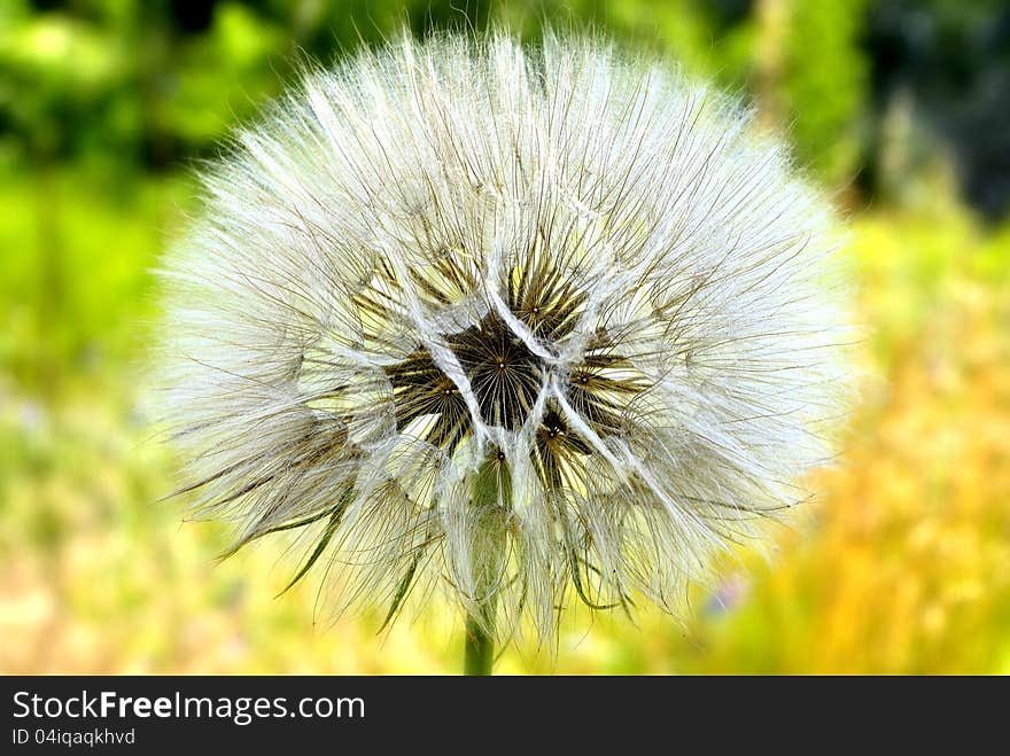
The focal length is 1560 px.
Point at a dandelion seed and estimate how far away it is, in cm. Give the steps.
Position in the image: (505, 329)
Endpoints: (170, 329), (845, 329)
Apparent size = 845 − 170 = 675 px
True size ≈ 8.4 cm
Depth = focal length × true size / apparent size = 1560 × 8.4 / 675 = 19.4 cm
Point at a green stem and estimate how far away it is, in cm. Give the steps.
Position in the image: (486, 562)
Endpoints: (476, 675), (495, 454)
Apparent size = √((495 − 476)² + (675 − 454)²) = 222 px
True size ≈ 2.7 cm
Depth = focal length × true size / apparent size = 1560 × 2.7 / 222 = 19.0 cm
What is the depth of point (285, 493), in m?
0.19
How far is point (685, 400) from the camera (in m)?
0.19
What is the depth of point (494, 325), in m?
0.19
